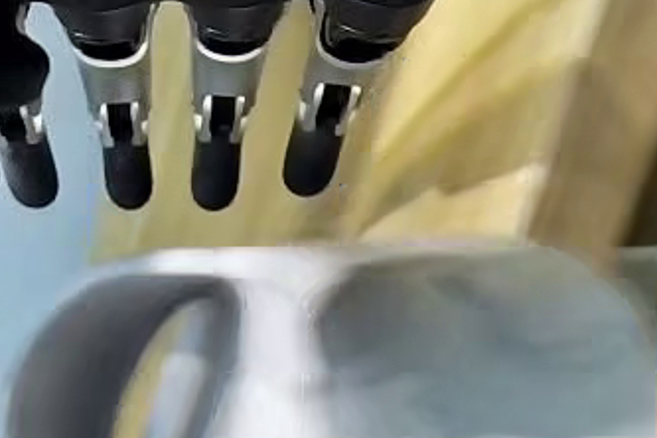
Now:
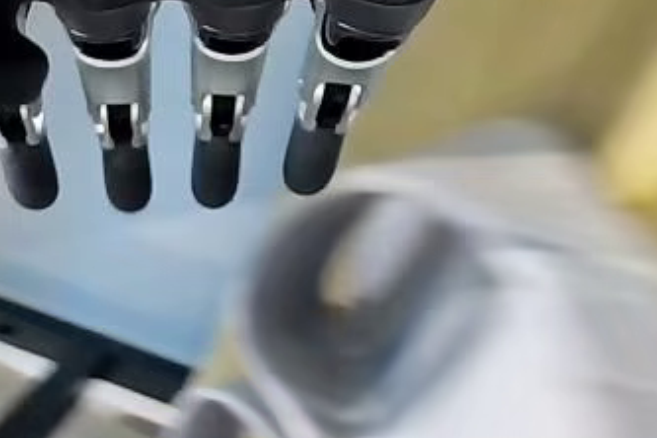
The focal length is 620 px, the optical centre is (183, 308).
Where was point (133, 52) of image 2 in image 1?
on the gripper
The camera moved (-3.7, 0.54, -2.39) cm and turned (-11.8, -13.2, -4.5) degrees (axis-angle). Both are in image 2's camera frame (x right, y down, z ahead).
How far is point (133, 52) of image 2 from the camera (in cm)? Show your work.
Same point in image 1: it moves with the camera, so can't triangulate
Estimated depth ~ 13.6 cm
